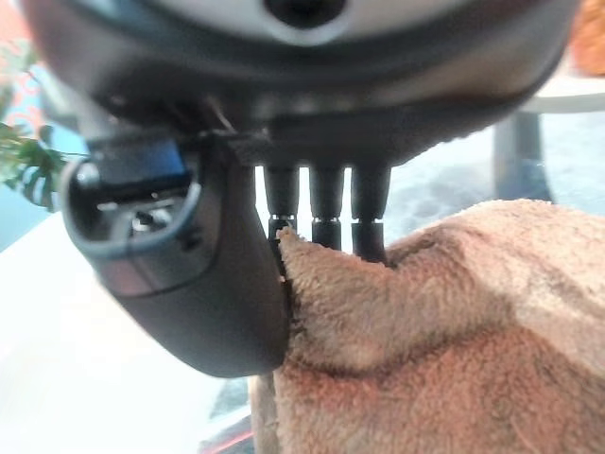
> What depth would a depth sensor at the camera report for pixel (x=328, y=157)?
Its depth is about 65 mm.
> distance camera pixel (x=579, y=392)
It's 75 mm away.
> Please tell me the depth of pixel (x=228, y=328) as seen from the camera.
66 mm or so.
> Pixel (x=271, y=262) — depth?
Roughly 75 mm from the viewpoint.
> So which is further, pixel (x=124, y=75) or pixel (x=285, y=382)?
Pixel (x=285, y=382) is further.
> Where along the depth axis is pixel (x=464, y=248), counting from the camera?
I'd estimate 89 mm.
> How distant is pixel (x=464, y=248) from pixel (x=285, y=382)?
68 mm or so.
